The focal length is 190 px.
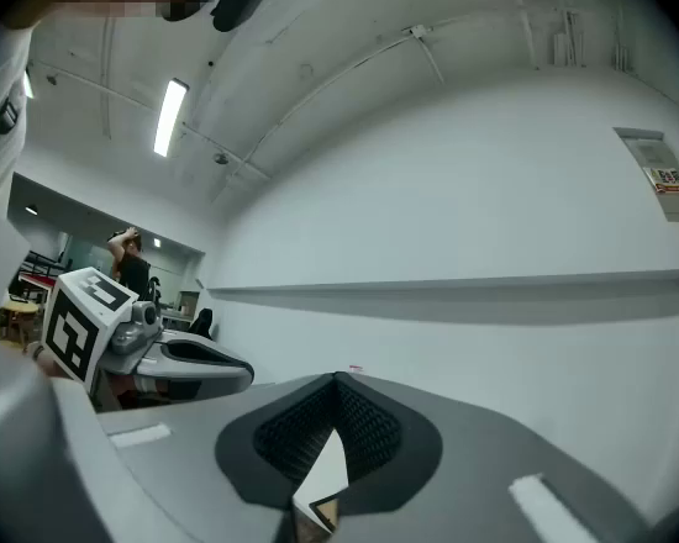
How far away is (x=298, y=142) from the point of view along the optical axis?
2.290 metres

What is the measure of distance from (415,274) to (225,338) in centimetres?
283.4

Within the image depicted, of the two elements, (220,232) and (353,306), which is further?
(220,232)

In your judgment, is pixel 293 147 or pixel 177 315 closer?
pixel 293 147

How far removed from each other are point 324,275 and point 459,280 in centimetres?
75.5

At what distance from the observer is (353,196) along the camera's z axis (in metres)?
1.250

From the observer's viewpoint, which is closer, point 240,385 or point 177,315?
point 240,385

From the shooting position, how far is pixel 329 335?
1.185 meters

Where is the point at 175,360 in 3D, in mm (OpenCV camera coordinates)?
(-149, 79, 125)

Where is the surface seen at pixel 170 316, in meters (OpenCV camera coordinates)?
(-4.368, 1.098, 3.756)

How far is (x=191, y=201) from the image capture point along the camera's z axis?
3.762 metres

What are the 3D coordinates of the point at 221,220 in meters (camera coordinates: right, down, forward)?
(-3.049, -1.368, 4.324)

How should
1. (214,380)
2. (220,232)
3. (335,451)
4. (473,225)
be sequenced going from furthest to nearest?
(220,232), (473,225), (335,451), (214,380)

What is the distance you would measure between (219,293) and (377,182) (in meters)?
3.527

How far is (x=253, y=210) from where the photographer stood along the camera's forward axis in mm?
2853

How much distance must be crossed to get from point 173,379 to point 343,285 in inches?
38.59

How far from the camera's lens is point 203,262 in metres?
4.243

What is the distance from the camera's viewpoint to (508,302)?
0.606 meters

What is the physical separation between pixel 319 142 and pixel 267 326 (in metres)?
2.279

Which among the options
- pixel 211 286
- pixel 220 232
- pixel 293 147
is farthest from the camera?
pixel 220 232

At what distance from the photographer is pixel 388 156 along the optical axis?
46.43 inches

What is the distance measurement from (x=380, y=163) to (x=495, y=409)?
150.2cm

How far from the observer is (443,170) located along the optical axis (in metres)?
0.847
